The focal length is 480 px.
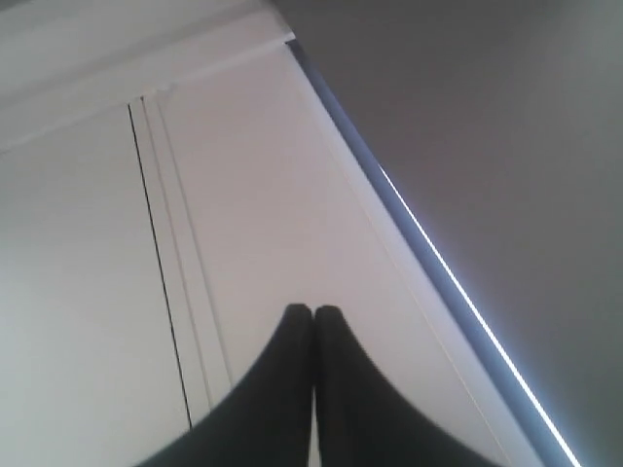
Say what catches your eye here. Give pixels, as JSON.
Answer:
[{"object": "wall", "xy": [89, 293]}]

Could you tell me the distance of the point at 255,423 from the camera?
0.068 metres

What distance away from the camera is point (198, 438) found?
63 mm

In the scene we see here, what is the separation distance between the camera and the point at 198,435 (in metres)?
0.063

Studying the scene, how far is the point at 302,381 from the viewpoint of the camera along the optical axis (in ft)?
0.287

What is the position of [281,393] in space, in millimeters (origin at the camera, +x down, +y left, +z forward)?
(28, 4, 76)

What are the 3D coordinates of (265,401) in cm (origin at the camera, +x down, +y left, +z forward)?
(2.9, 0.7, 7.4)

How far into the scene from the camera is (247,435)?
0.211 ft

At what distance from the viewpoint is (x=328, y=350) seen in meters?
0.094

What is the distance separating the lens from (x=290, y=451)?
0.062 meters

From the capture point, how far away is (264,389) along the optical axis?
3.04 inches
